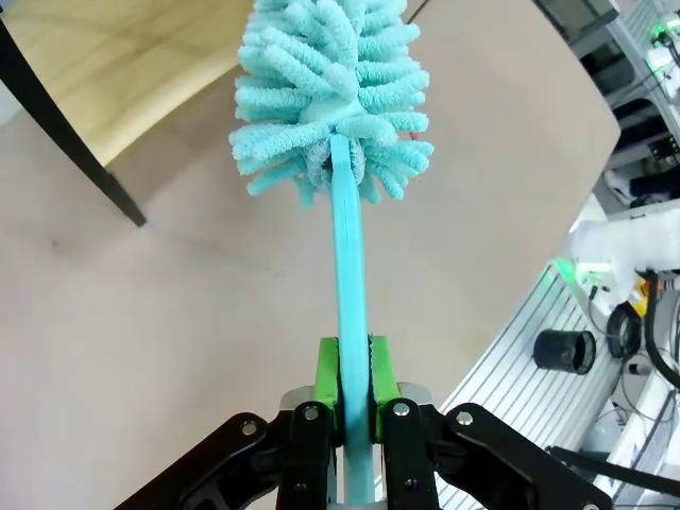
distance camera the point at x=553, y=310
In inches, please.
Roughly 27.3 inches from the viewpoint.
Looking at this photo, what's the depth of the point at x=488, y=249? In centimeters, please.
Roughly 47.7 centimeters from the viewpoint.
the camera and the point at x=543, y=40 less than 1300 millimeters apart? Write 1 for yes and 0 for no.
1
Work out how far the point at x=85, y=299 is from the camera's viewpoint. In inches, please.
It's about 12.7 inches away.
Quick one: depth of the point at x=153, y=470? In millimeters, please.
Around 324 millimeters.
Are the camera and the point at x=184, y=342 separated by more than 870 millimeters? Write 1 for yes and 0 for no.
0
